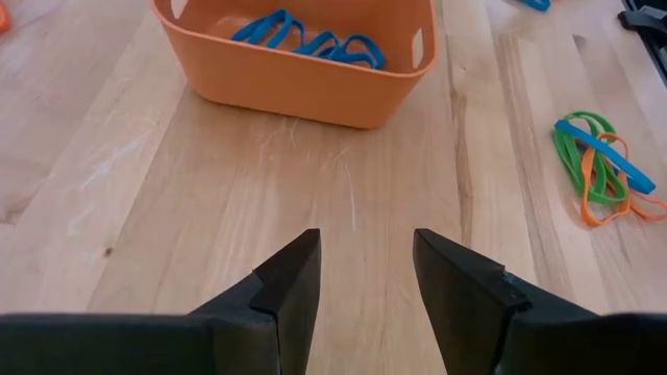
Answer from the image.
you're the gripper. is the small orange plastic basket at (248, 76) less than 10 inches from your fingertips?
yes
